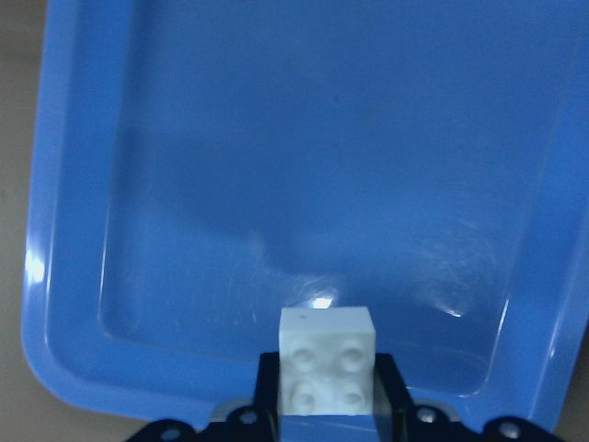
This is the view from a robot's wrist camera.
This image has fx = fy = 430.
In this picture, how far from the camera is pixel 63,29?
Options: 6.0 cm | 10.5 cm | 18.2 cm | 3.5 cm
18.2 cm
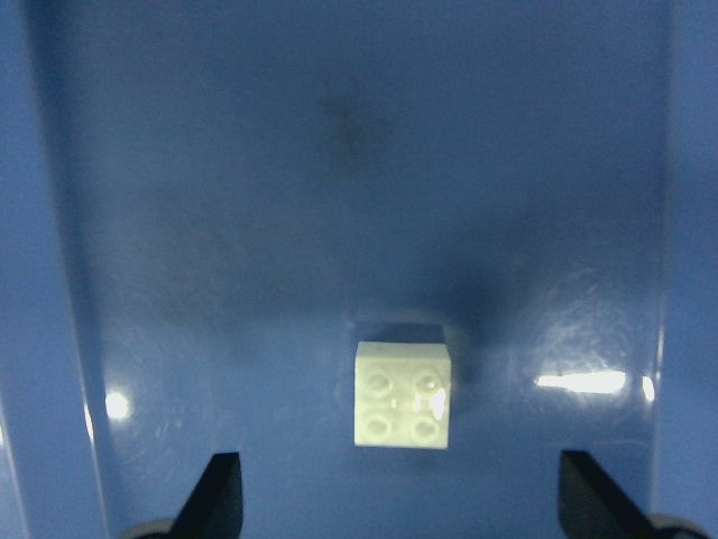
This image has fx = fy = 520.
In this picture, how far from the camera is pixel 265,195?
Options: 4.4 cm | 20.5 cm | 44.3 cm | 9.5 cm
20.5 cm
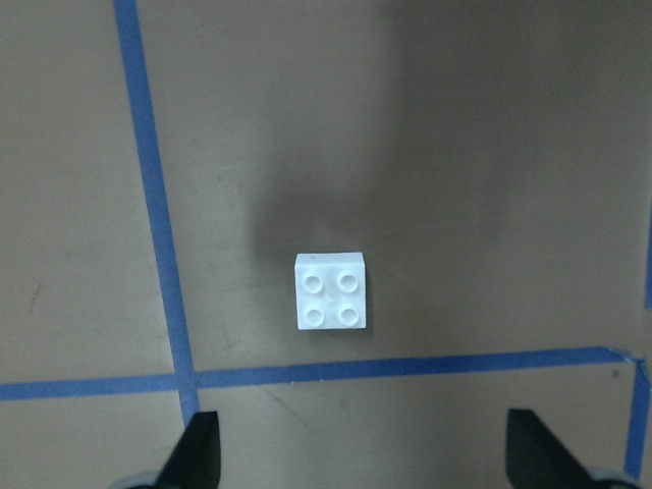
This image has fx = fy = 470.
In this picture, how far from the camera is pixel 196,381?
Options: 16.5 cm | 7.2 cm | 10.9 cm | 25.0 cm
25.0 cm
